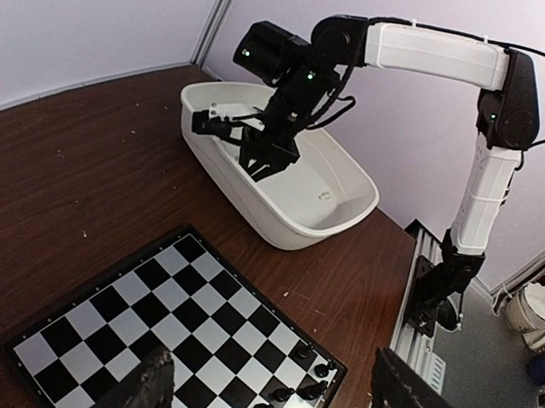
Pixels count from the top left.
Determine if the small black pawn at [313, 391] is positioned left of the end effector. no
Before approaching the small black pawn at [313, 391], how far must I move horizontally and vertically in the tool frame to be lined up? Move the gripper 1.8 in right and 9.7 in down.
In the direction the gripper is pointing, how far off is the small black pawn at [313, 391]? 5.6 in ahead.
